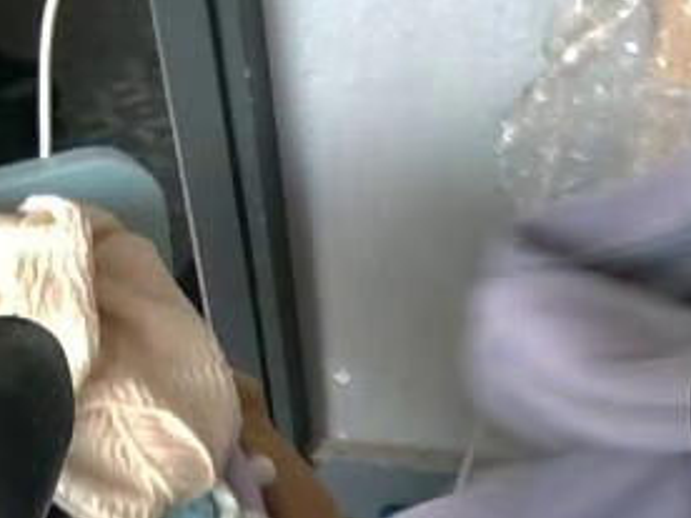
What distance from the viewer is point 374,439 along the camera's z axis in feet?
3.207

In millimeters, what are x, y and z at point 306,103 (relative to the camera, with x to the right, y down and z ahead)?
(-31, -125, 835)

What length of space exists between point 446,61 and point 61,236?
489 mm

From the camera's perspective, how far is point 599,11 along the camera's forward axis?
0.264 meters

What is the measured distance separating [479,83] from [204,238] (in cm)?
26.8

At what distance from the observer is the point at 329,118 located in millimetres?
838

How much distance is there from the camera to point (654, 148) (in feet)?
0.842

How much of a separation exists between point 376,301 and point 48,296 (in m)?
0.587

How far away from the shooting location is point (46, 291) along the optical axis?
0.344m

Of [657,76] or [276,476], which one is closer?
[657,76]

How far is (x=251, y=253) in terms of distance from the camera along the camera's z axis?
2.890ft

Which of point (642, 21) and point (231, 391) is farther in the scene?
point (231, 391)

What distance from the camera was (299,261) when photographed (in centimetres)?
91.0

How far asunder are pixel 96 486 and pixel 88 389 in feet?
0.117

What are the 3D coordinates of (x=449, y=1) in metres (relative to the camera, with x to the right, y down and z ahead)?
(0.077, -0.190, 0.768)

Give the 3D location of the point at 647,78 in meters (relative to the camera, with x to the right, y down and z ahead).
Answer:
(0.074, -0.044, 0.255)

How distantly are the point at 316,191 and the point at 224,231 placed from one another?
86 millimetres

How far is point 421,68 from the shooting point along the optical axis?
801 millimetres

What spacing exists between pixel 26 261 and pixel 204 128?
0.488 metres

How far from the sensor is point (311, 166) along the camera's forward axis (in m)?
0.863
